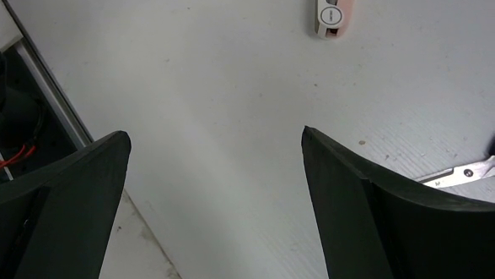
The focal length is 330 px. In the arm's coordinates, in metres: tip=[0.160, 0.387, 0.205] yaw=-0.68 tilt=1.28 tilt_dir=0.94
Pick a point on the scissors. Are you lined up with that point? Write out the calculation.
Scissors: pixel (460, 175)
Where the gripper would land if lowered vertically: (255, 188)
Offset right in the picture ≈ 0.180 m
Offset up in the picture ≈ 0.004 m
Picture right, in the arm's axes = (cos(yaw), sin(yaw)) = (cos(-0.68), sin(-0.68)) = (0.778, -0.629)
Picture up, in the arm's axes = (-sin(yaw), cos(yaw)) = (0.629, 0.778)
Move = offset right · picture right + offset up · picture up = 0.180 · (0.778, -0.629) + 0.004 · (0.629, 0.778) = (0.143, -0.110) m
Target = tip + move = (0.160, 0.387) + (0.143, -0.110) = (0.303, 0.277) m
Distance to move = √(0.143² + (-0.110)²) = 0.180 m
Lined up (within 0.02 m)? 0.180 ≥ 0.02, so no
